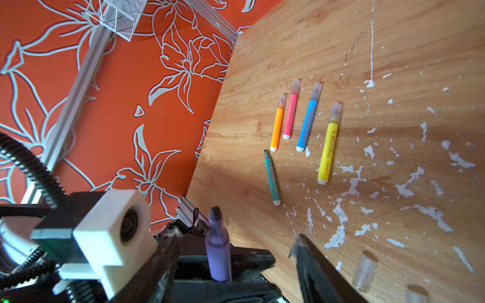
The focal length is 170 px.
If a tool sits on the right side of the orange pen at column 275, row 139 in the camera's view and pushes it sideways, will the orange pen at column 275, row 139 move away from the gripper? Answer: no
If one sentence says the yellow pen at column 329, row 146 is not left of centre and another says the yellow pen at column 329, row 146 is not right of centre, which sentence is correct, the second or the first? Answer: the first
